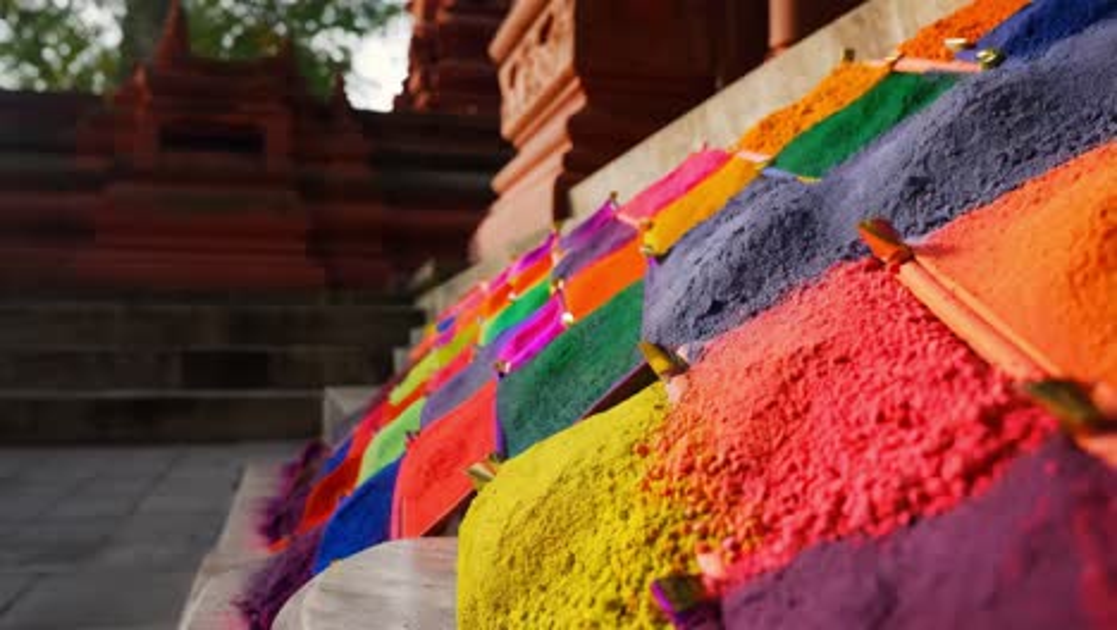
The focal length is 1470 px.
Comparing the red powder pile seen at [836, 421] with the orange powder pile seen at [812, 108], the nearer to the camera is the red powder pile.
